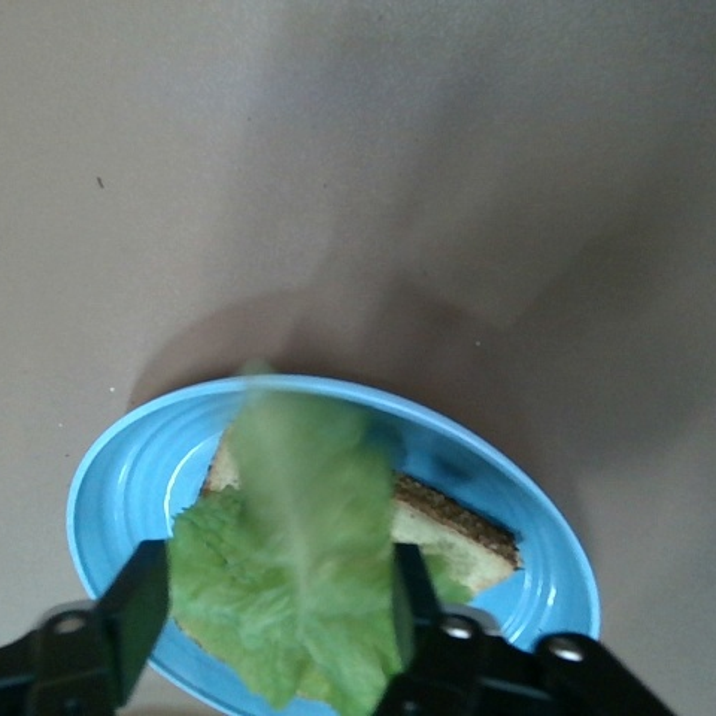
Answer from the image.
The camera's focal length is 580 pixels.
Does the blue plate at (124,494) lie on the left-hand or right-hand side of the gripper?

It's left for the blue plate at (124,494).

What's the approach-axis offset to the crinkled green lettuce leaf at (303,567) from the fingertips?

About 0.031 meters along the axis.

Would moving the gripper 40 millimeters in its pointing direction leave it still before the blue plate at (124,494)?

yes

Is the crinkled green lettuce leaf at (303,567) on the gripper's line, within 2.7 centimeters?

yes

